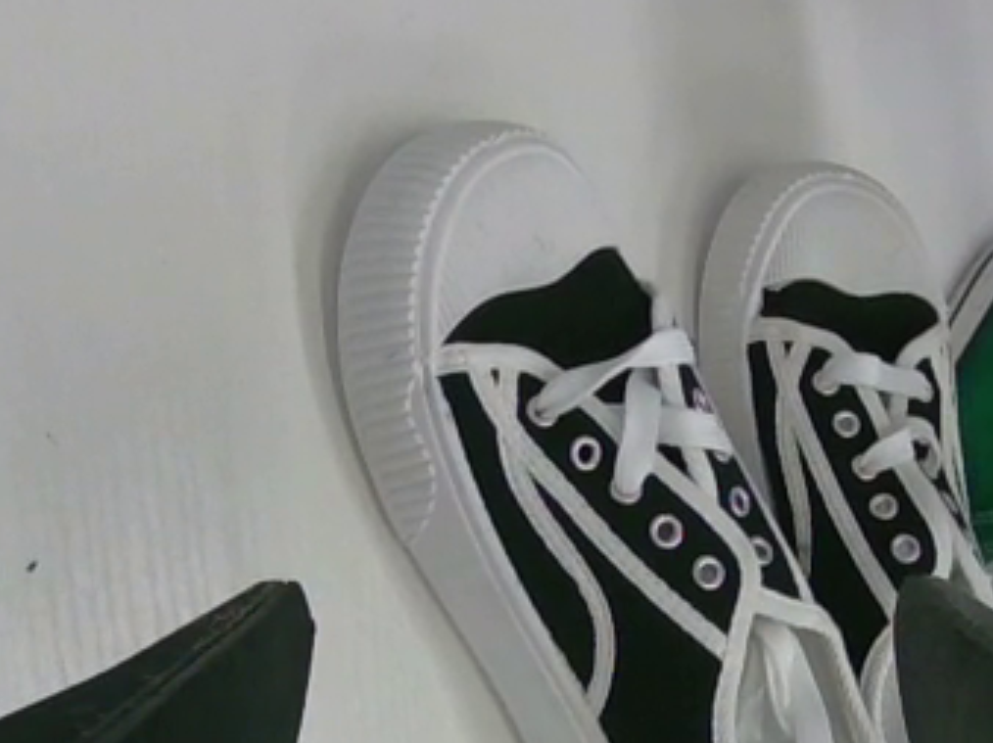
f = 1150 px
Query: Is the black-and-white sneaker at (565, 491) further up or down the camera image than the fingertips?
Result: up
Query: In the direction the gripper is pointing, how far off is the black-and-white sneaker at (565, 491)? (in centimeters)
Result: 10.5 centimeters
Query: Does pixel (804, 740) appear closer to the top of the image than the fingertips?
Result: no
